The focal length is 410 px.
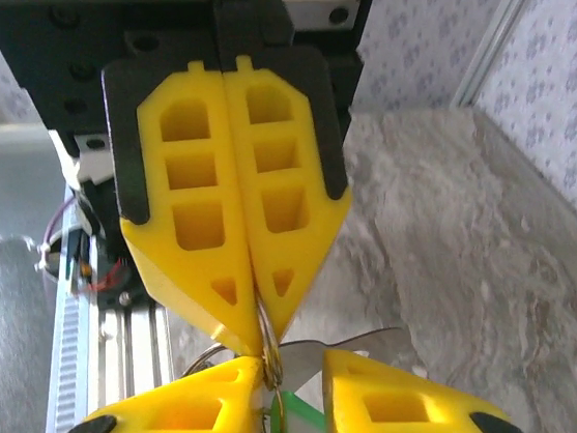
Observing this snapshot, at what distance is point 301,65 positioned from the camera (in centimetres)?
9.7

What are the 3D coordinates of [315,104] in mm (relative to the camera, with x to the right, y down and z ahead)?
(6, -26, 95)

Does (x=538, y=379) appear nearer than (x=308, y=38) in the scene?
No

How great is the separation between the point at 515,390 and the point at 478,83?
2.252ft

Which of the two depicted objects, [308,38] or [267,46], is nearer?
[267,46]

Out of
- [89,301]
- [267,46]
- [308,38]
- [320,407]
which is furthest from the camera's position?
[89,301]

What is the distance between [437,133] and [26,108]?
2.558 ft

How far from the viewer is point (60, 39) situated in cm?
9.8

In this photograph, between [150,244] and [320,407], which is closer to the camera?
[150,244]

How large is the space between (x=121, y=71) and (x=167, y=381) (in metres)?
0.44

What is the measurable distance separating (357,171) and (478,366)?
36.7 centimetres

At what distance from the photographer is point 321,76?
98mm

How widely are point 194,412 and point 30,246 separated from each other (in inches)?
23.03

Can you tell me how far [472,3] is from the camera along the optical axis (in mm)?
786

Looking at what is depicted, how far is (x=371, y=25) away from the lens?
30.01 inches

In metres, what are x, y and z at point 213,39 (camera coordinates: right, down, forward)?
(-0.018, -0.043, 0.099)

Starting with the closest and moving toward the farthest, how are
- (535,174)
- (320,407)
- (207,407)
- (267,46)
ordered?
(207,407) < (267,46) < (320,407) < (535,174)

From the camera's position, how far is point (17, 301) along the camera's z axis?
1.637 ft

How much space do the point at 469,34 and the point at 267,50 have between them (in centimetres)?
90.3

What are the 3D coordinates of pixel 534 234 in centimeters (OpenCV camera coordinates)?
(41.5, 3.1, 67.9)

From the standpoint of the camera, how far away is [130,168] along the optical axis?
8.4 centimetres

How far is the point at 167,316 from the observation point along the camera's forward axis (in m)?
0.51

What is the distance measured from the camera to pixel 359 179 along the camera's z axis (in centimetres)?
71.4
